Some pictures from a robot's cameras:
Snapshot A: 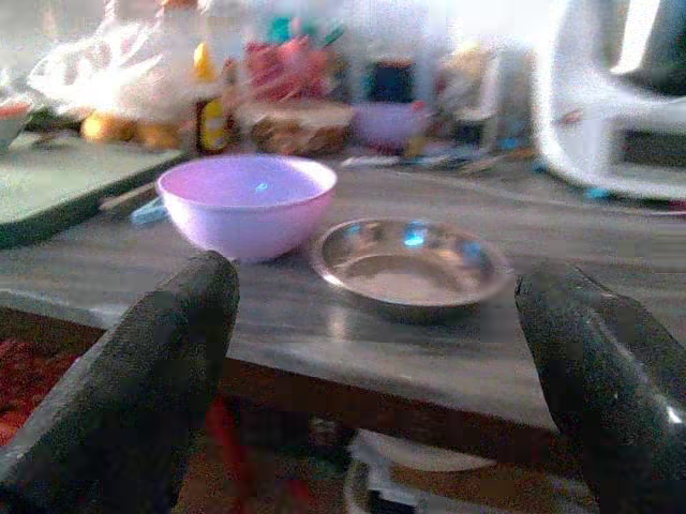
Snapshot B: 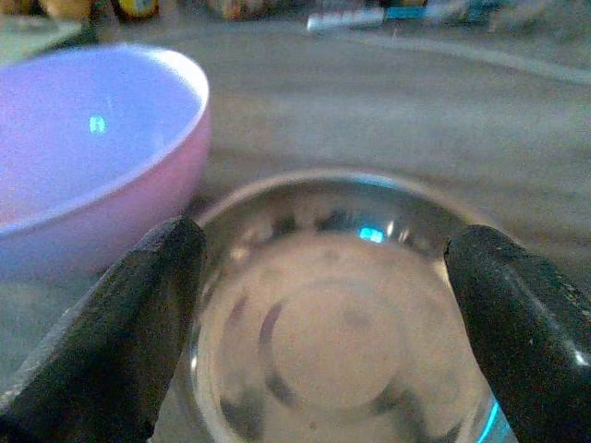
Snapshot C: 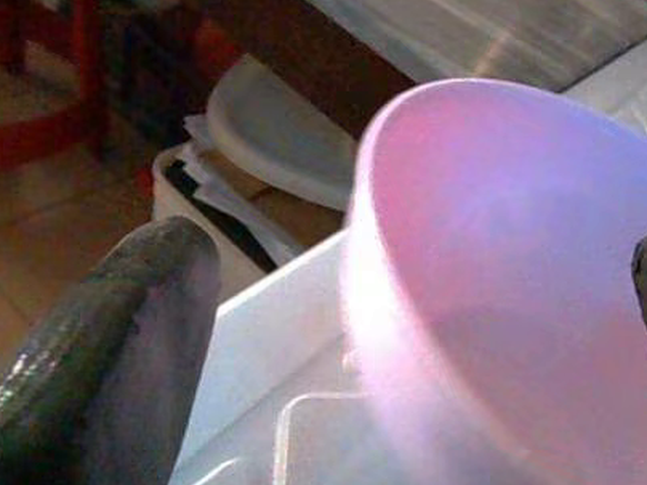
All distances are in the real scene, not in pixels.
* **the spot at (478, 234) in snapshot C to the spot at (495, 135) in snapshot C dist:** 3.1 cm
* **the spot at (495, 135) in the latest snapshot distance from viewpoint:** 18.8 cm
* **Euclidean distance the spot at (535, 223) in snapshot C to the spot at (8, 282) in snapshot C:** 94.1 cm
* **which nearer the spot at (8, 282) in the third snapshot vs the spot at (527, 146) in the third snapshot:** The spot at (527, 146) in the third snapshot
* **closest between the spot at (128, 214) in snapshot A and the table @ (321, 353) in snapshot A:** The table @ (321, 353) in snapshot A
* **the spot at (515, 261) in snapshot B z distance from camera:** 7.4 cm
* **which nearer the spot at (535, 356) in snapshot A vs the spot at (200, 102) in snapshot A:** The spot at (535, 356) in snapshot A
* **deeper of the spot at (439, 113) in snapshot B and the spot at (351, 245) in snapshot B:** The spot at (439, 113) in snapshot B
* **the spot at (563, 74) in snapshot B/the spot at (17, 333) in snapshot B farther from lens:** The spot at (563, 74) in snapshot B
